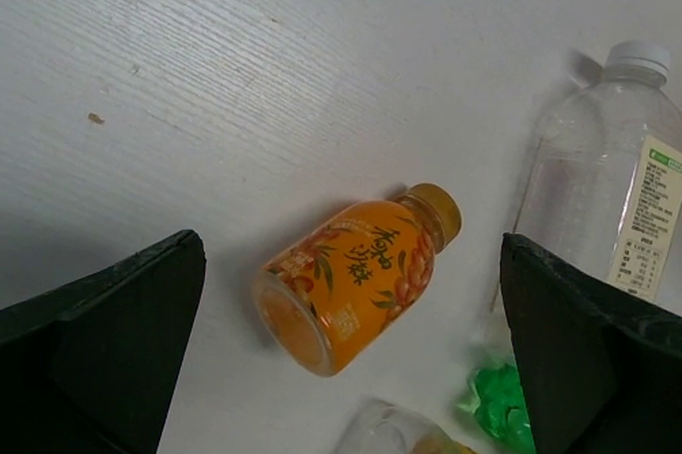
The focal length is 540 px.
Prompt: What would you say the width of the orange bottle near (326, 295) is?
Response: around 5.8 centimetres

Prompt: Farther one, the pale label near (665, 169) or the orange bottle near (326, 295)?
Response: the pale label

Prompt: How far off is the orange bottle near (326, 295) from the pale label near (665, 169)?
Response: around 22.6 centimetres

